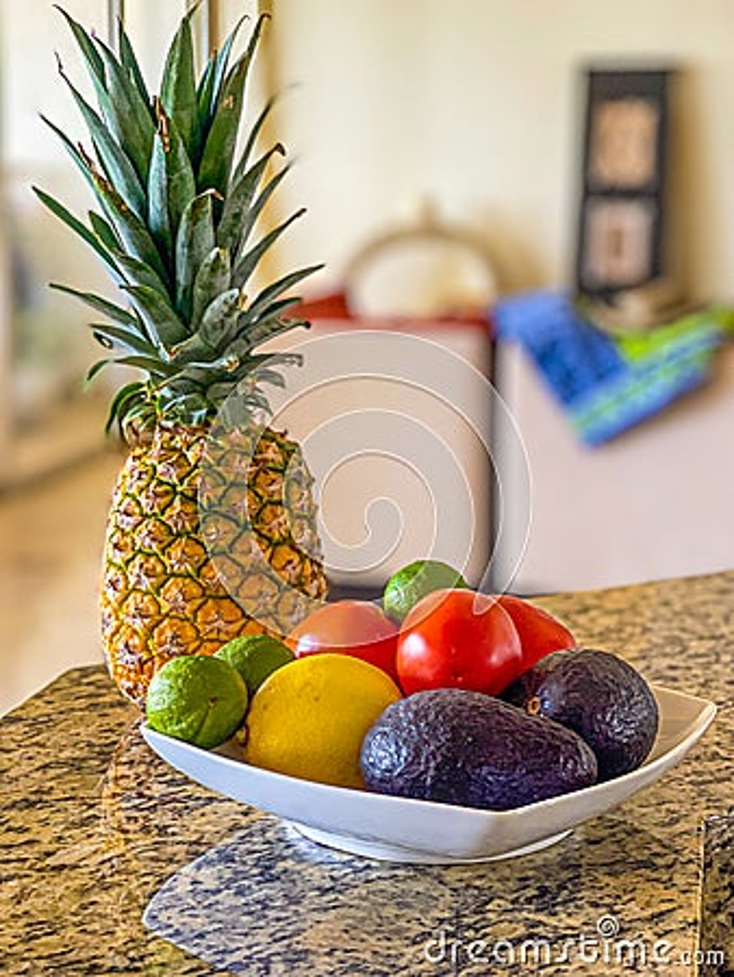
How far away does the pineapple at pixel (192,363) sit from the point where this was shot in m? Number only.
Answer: 1.45
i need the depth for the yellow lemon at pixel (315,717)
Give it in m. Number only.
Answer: 1.26
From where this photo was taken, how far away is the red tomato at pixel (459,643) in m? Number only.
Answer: 1.29
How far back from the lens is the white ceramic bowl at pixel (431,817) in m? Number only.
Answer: 1.20
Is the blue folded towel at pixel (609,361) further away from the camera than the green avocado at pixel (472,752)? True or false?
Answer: true
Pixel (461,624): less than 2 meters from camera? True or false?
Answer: true
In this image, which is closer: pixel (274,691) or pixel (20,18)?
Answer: pixel (274,691)
